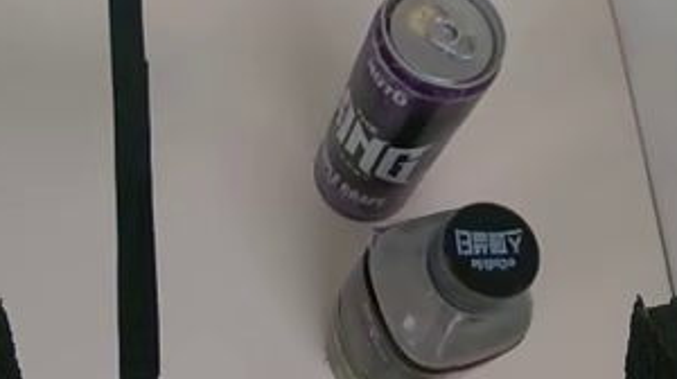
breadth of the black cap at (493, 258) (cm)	3.6
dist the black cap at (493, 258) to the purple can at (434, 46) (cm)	9.9
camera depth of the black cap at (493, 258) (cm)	32.9
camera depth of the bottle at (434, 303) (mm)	344
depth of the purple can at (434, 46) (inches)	14.5
